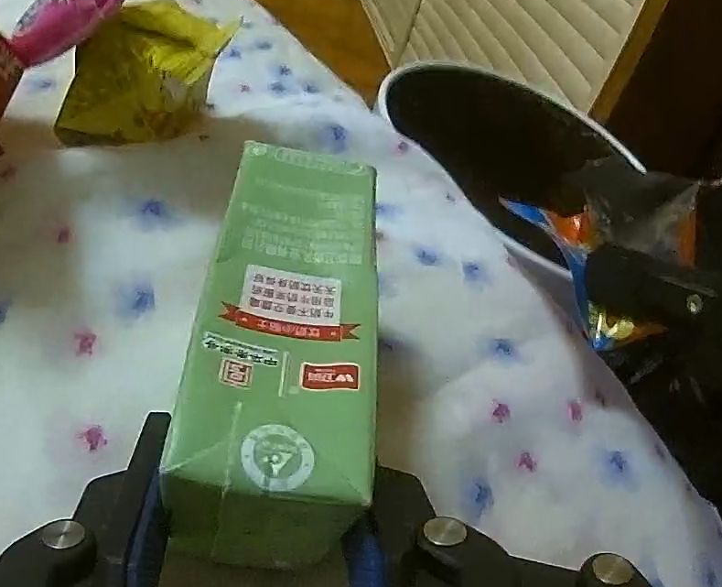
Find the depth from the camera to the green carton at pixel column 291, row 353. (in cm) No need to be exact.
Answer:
9
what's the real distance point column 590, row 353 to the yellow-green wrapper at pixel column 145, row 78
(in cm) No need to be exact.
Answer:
18
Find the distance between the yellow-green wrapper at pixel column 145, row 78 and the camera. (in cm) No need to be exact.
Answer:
17
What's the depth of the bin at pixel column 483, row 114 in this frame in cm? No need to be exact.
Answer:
39
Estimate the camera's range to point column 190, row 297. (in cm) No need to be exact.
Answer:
16
